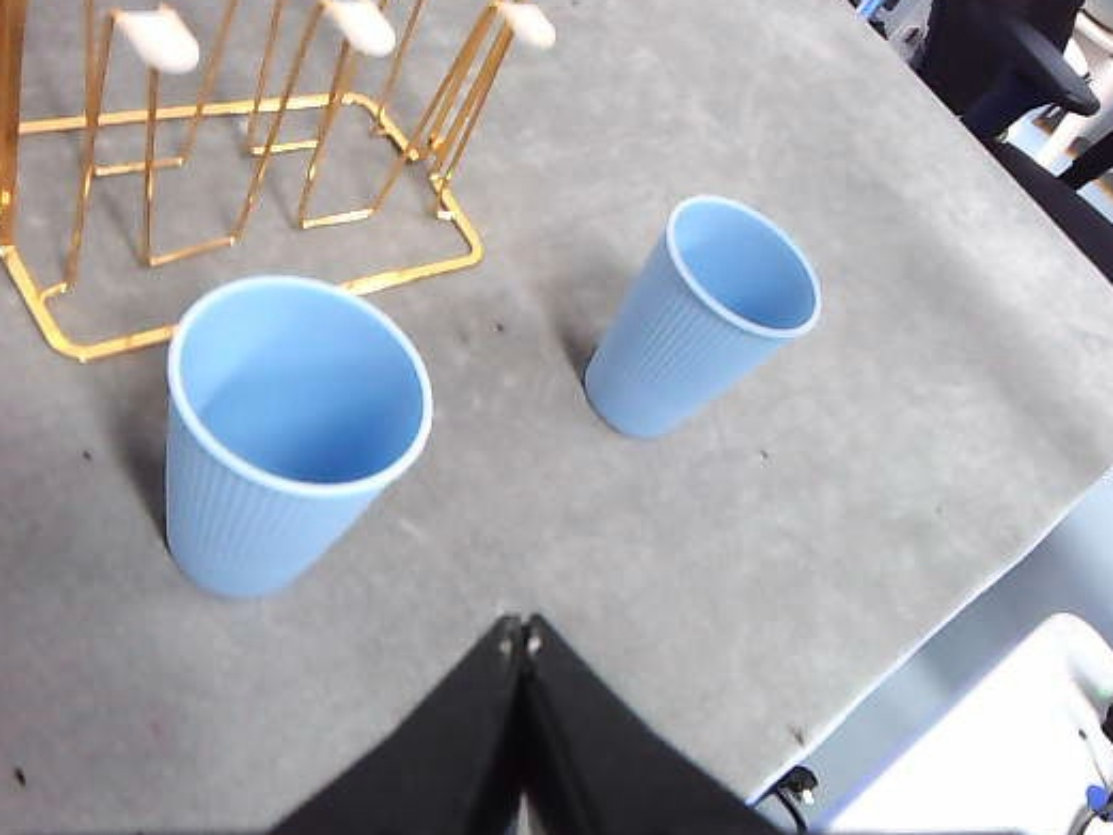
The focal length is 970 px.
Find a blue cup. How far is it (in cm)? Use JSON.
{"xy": [302, 396], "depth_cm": 35.9}
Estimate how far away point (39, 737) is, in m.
0.320
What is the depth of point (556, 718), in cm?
9.9
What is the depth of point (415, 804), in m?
0.083
